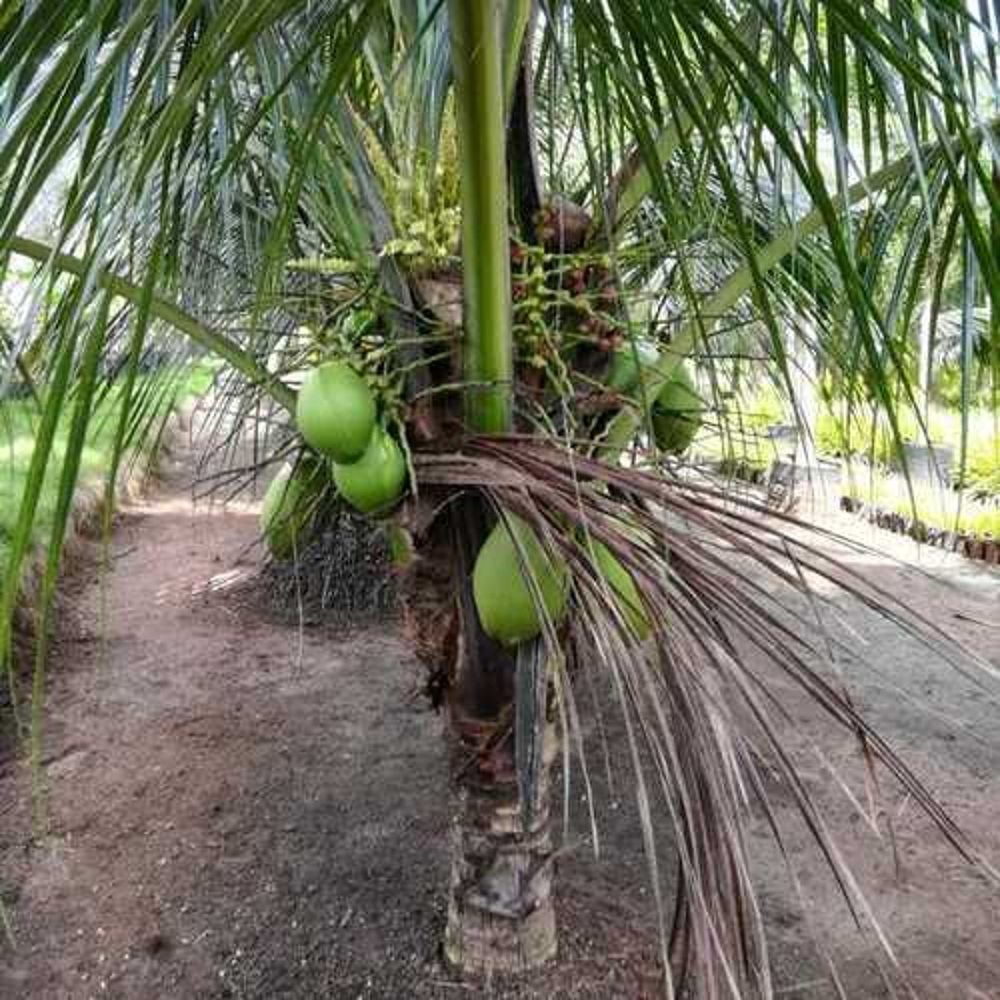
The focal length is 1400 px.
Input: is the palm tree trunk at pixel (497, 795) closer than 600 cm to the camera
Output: Yes
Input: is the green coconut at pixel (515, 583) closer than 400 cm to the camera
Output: Yes
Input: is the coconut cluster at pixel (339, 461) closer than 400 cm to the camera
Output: Yes
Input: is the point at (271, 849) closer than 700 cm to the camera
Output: Yes
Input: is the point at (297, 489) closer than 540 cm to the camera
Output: Yes
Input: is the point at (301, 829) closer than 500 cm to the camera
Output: Yes
